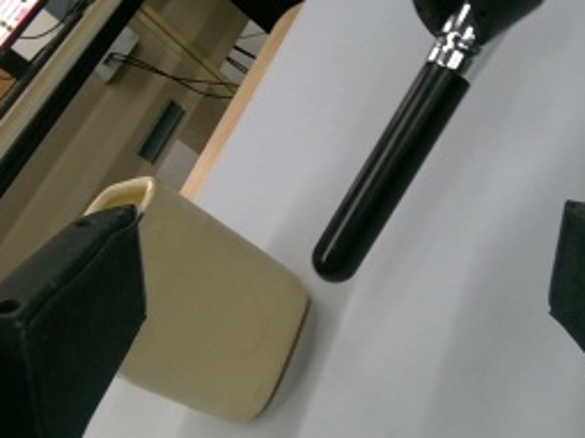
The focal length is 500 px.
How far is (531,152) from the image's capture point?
0.23m

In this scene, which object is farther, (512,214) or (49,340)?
(512,214)

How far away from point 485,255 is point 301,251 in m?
0.12

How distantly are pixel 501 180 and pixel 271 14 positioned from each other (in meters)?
1.31

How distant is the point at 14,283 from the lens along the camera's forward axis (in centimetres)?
6.9

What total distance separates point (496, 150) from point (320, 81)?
206mm

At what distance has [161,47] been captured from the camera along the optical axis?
153.1 centimetres

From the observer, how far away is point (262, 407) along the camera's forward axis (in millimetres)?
249

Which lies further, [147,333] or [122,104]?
[122,104]

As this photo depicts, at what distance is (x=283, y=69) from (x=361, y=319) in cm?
31.2

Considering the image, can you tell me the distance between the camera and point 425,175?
266 millimetres

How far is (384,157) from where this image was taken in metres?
0.16

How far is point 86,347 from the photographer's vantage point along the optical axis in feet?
0.25

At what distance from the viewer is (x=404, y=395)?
206 mm

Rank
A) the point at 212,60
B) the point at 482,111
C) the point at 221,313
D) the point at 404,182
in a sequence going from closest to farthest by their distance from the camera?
the point at 404,182
the point at 221,313
the point at 482,111
the point at 212,60

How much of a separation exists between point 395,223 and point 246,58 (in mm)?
1619

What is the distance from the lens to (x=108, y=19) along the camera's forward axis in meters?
1.13

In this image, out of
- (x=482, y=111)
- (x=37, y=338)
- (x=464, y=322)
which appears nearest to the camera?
(x=37, y=338)

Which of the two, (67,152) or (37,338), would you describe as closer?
(37,338)

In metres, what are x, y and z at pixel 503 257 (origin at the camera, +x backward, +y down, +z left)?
(-0.207, 0.016, -0.088)

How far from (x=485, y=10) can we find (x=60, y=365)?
0.14 metres

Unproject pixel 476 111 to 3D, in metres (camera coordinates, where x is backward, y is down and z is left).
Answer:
(-0.265, -0.058, -0.099)

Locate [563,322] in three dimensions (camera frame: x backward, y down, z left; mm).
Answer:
(-95, 20, -52)
